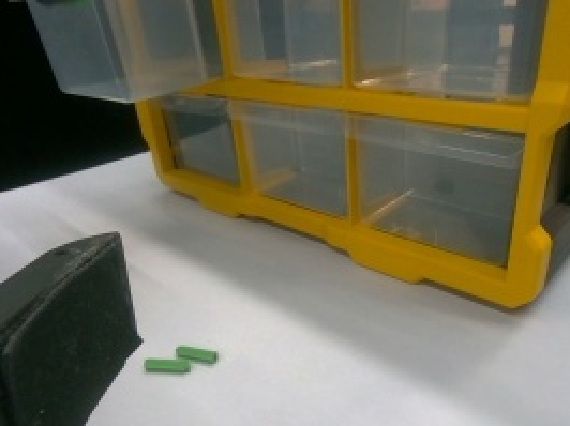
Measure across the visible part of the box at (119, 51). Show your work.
True span ~ 12.4 cm
Opposite edges: (48, 51), (219, 51)
Span in the image = 219 - 48 = 171 px
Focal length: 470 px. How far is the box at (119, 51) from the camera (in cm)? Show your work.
Depth = focal length * true span / span in the image = 470 * 12.4 / 171 = 34.1 cm
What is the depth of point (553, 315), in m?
0.271
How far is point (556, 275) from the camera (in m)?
0.308
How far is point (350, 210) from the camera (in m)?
0.340
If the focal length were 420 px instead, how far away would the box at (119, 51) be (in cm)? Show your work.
Depth = focal length * true span / span in the image = 420 * 12.4 / 171 = 30.5 cm
